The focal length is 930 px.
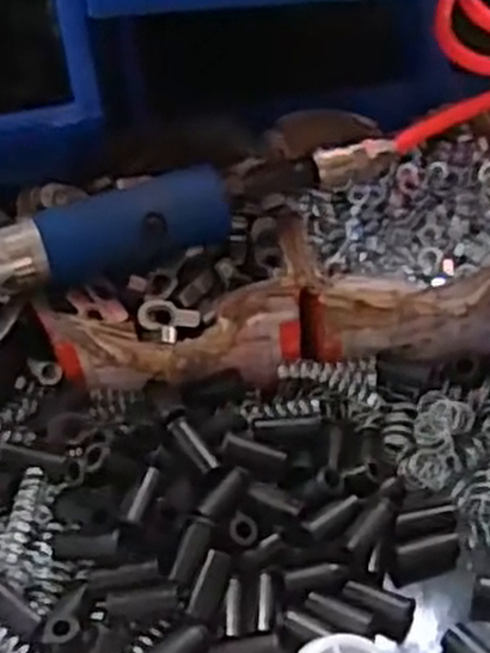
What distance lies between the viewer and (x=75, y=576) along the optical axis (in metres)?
0.444

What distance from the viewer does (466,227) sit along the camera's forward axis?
563 mm

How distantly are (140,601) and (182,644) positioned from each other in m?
0.028

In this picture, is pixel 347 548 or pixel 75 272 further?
pixel 75 272

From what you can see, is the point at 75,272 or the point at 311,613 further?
the point at 75,272

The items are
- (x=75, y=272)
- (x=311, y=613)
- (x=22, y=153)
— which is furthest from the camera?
(x=22, y=153)

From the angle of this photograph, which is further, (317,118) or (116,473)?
(317,118)

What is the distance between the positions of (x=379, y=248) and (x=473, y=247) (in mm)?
54

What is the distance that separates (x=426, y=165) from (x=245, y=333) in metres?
0.192

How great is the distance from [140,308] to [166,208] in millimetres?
56

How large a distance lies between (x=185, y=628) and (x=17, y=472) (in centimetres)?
11.9

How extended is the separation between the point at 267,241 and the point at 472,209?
13.0cm

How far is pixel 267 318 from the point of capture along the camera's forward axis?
48.9 centimetres

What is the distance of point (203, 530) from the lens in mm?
437

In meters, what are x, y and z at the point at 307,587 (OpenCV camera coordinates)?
(0.030, 0.123, 0.427)

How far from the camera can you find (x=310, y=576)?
42.9cm

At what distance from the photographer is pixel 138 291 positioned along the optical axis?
1.662 ft

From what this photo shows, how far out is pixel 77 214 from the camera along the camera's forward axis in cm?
48.1

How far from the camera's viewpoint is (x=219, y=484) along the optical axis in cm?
45.6

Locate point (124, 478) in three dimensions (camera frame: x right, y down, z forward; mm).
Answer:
(-59, 75, 455)

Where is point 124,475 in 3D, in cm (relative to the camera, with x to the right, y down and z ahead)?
(-5.9, 7.4, 45.5)

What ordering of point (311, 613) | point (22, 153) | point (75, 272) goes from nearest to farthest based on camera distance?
point (311, 613) < point (75, 272) < point (22, 153)

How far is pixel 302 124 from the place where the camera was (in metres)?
0.594
